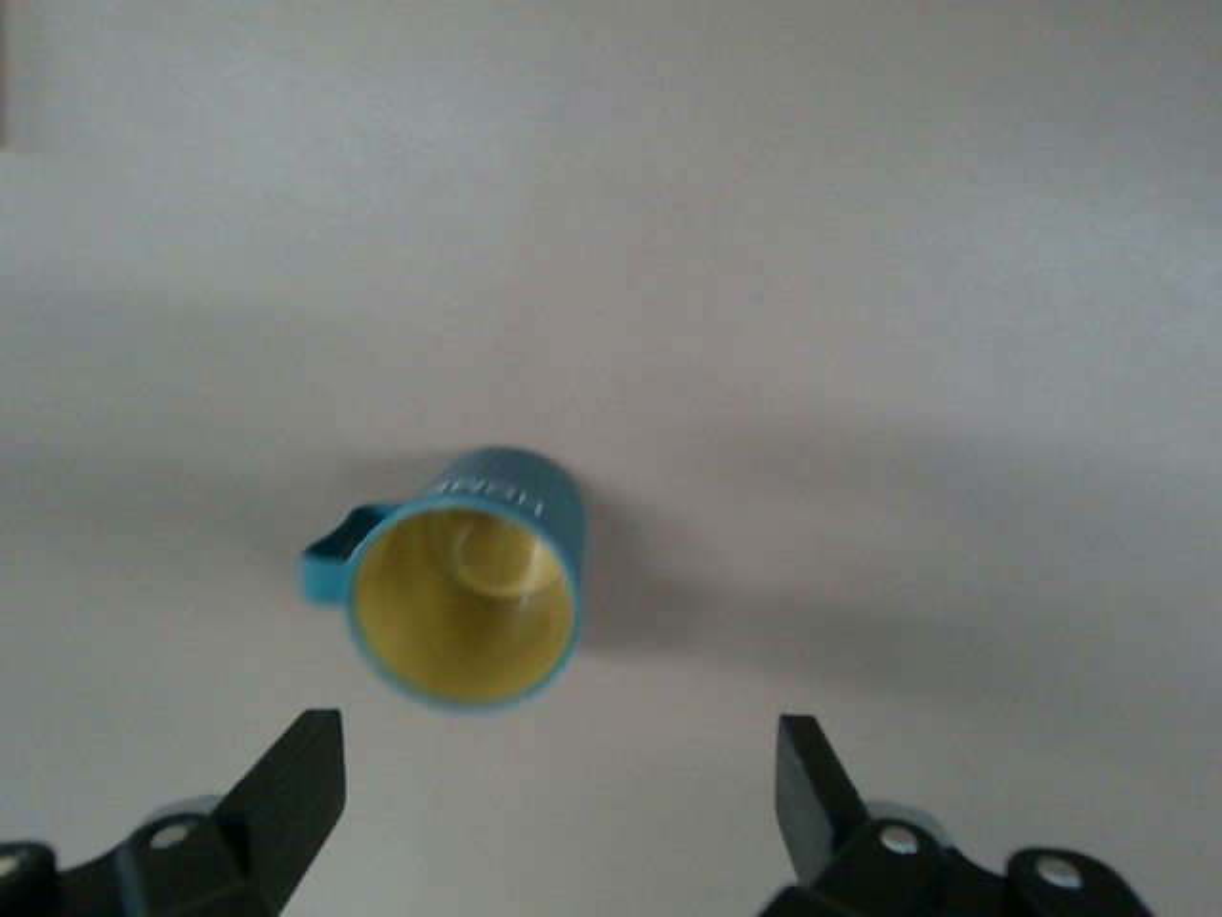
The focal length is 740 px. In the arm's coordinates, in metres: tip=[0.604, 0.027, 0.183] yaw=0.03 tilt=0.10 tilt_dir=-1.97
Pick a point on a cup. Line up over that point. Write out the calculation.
Cup: pixel (455, 581)
Going straight down, the gripper lands at: (605, 505)
Error right in the picture ≈ -0.070 m
Error up in the picture ≈ -0.034 m
Picture right, in the arm's axes = (cos(yaw), sin(yaw)) = (cos(0.03), sin(0.03)) = (1.000, 0.030)
Picture up, in the arm's axes = (-sin(yaw), cos(yaw)) = (-0.030, 1.000)
Move = error right × picture right + error up × picture up = -0.070 × (1.000, 0.030) + (-0.034) × (-0.030, 1.000) = (-0.069, -0.036) m
Target = tip + move = (0.604, 0.027) + (-0.069, -0.036) = (0.535, -0.009) m
Length of the move = √((-0.069)² + (-0.036)²) = 0.078 m
Lined up before moving (within 0.02 m)? 0.078 ≥ 0.02, so no
